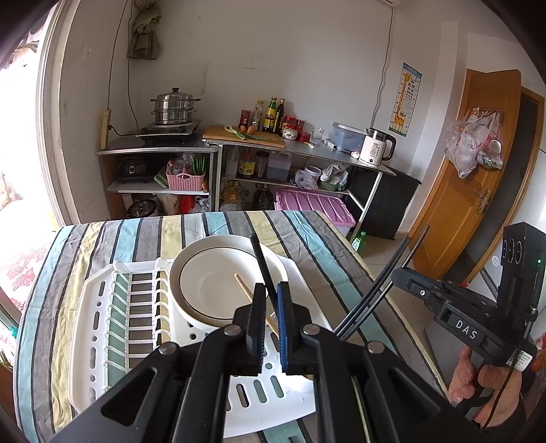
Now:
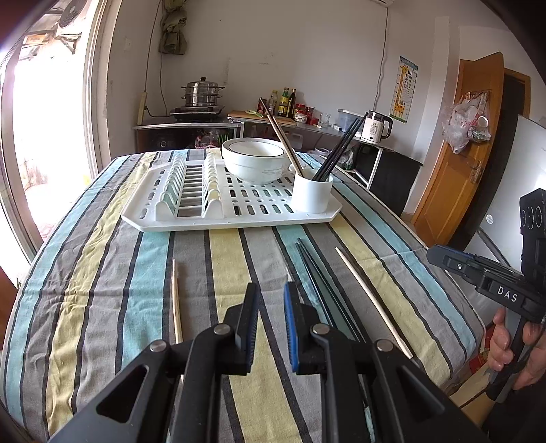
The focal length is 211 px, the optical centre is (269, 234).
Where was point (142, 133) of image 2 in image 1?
[108, 158]
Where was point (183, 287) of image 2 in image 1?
out of view
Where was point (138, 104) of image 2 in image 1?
[100, 124]
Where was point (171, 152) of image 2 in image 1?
[119, 227]
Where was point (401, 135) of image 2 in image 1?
[399, 150]
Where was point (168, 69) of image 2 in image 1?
[137, 76]
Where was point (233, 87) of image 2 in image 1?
[212, 95]
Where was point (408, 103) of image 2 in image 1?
[409, 115]
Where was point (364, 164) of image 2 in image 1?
[359, 183]
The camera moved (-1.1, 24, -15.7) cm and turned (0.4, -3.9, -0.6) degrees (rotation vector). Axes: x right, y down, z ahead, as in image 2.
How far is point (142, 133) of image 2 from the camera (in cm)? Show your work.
Match in image 1: (108, 158)
Lens distortion: too large to triangulate
Estimated depth ≈ 114.8 cm
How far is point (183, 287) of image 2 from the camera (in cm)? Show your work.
Match in image 1: out of view, so can't triangulate
Estimated depth ≈ 21.7 cm
